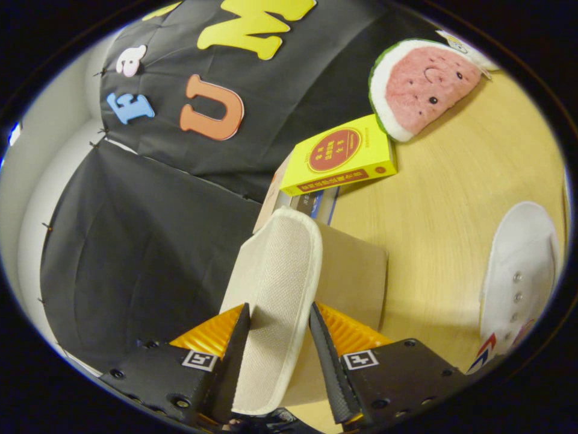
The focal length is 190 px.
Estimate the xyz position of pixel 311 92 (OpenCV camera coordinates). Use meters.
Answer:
(0.075, -0.464, 0.502)

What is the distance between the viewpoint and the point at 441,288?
0.150 m

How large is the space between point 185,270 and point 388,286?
0.994 meters

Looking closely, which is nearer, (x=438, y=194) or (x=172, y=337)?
(x=438, y=194)

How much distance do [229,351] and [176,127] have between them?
104.0 cm

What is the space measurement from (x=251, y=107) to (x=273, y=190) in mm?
384

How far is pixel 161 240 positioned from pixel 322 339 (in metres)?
1.083

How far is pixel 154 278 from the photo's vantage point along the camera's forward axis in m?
0.820

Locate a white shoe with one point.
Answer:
(520, 270)

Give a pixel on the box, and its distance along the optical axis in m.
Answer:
(354,274), 0.189 m

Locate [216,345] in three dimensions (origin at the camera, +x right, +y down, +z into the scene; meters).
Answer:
(-0.037, 0.076, 0.073)

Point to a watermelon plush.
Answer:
(424, 85)

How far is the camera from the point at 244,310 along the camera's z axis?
128 millimetres

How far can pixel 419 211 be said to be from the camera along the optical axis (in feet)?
0.754

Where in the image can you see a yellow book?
(341, 157)

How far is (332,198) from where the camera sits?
44.3cm

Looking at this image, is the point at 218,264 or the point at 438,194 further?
the point at 218,264

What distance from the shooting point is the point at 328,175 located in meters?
0.362

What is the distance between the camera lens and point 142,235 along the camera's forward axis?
85.5 centimetres

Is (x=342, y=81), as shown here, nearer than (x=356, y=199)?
No

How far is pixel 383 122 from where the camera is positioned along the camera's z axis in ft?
0.897
